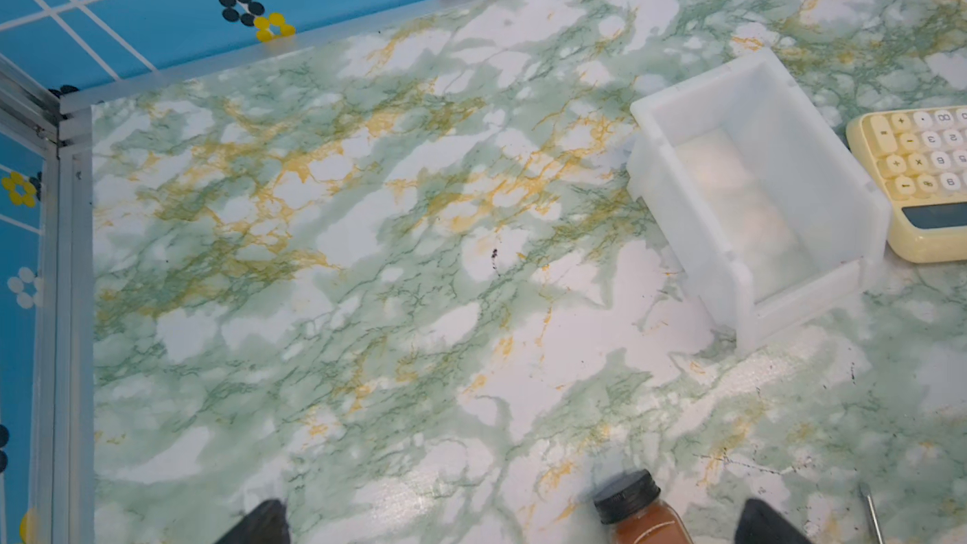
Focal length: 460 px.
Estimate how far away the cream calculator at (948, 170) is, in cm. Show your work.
True size: about 12.7 cm
Edge pixels: (943, 108), (957, 260)
Size in pixels = sqrt((957 - 943)^2 + (260 - 108)^2) = 153 px
Distance from the camera = focal length * true size / size in pixels = 460 * 12.7 / 153 = 38.2 cm
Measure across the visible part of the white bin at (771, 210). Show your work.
True size: about 18.4 cm
Edge pixels: (689, 79), (826, 309)
Size in pixels = sqrt((826 - 689)^2 + (309 - 79)^2) = 268 px
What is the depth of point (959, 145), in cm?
38.2
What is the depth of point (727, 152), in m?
0.410
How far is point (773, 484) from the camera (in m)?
0.324
